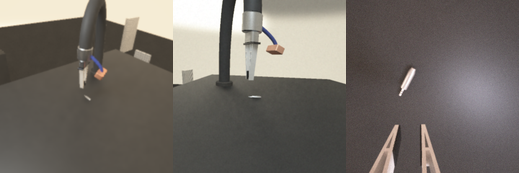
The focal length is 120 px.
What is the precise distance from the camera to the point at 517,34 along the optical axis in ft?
0.533

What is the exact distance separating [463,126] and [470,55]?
12.1 cm

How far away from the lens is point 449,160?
23.9cm

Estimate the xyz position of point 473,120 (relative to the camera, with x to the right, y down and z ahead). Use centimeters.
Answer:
(6.8, 5.7, 20.7)

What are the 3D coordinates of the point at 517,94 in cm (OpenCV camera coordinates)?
(13.0, 1.3, 19.5)

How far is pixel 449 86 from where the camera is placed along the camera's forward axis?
18.1cm

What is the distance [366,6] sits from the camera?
134mm

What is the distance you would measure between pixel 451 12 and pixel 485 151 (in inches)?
9.71

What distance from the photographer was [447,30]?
5.99 inches

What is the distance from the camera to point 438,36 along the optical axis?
0.154m

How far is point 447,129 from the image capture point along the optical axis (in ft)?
0.689

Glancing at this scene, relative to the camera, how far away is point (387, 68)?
162 mm

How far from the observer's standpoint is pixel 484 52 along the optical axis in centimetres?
16.7

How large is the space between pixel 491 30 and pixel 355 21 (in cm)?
17.3

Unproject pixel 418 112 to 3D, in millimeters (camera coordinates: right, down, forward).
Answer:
(-23, 42, 192)
